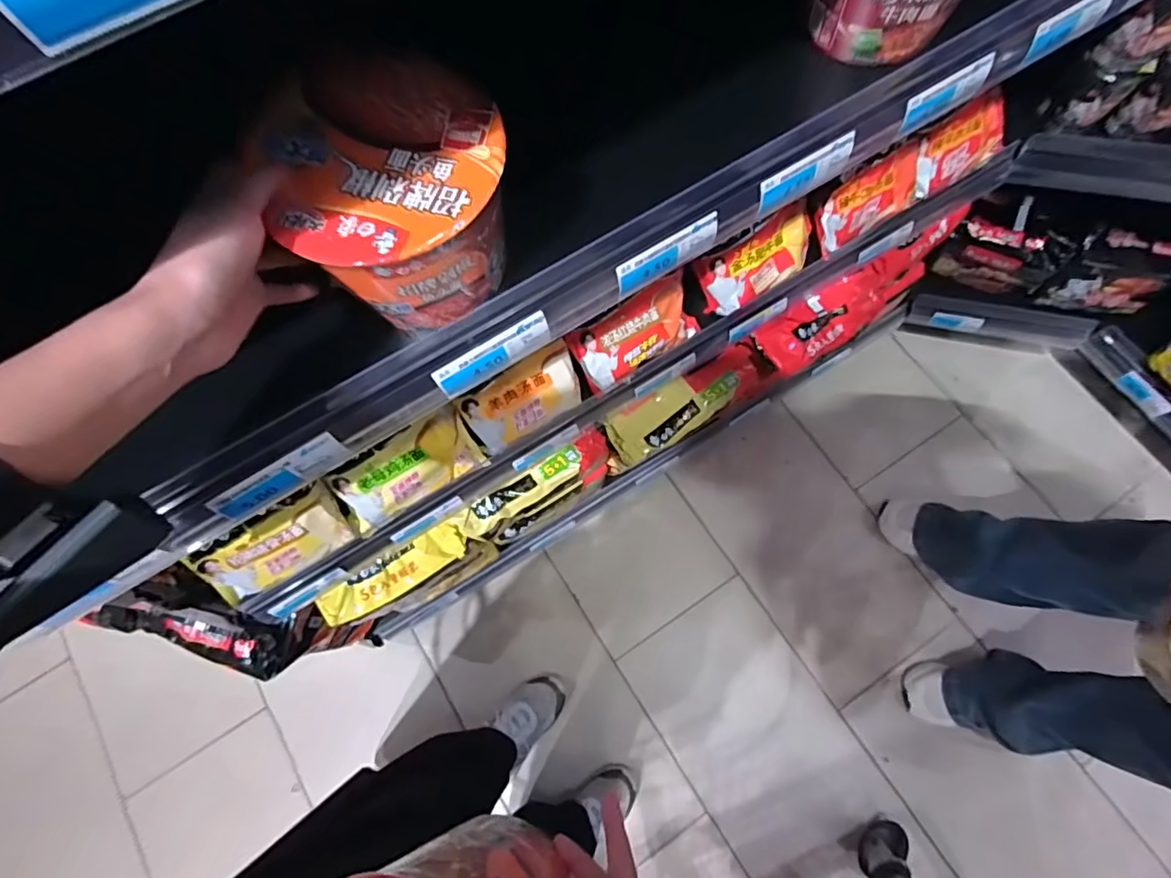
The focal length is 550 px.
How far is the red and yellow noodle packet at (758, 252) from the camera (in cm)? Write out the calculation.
Edge pixels: (701, 293), (810, 227)
Actual size ≈ 16.4 cm
Apparent size = √((810 − 701)² + (293 − 227)²) = 127 px
Depth = focal length × actual size ÷ apparent size = 550 × 16.4 ÷ 127 = 71.0 cm
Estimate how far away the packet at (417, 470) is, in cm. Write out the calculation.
Edge pixels: (346, 508), (470, 434)
Actual size ≈ 17.0 cm
Apparent size = √((470 − 346)² + (508 − 434)²) = 144 px
Depth = focal length × actual size ÷ apparent size = 550 × 17.0 ÷ 144 = 64.9 cm
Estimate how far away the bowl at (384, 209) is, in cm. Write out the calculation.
Edge pixels: (408, 52), (408, 335)
Actual size ≈ 17.9 cm
Apparent size = 335 − 52 = 283 px
Depth = focal length × actual size ÷ apparent size = 550 × 17.9 ÷ 283 = 34.8 cm
